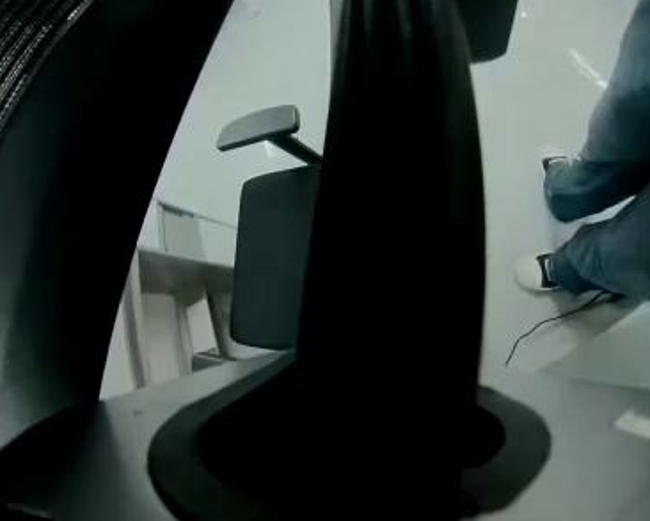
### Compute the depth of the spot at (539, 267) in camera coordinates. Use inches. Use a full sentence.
Relative to the camera, the spot at (539, 267) sits at a depth of 31.6 inches.

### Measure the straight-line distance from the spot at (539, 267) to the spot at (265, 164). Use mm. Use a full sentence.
The spot at (539, 267) and the spot at (265, 164) sit about 1411 millimetres from each other.

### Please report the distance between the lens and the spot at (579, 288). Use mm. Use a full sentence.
The distance between the lens and the spot at (579, 288) is 646 millimetres.

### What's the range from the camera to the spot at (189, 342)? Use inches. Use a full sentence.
The camera sees the spot at (189, 342) at a depth of 42.4 inches.

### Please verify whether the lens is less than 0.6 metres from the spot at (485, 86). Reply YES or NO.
NO

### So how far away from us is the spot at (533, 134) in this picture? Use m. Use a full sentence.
From the viewpoint of this photo, the spot at (533, 134) is 0.845 metres away.

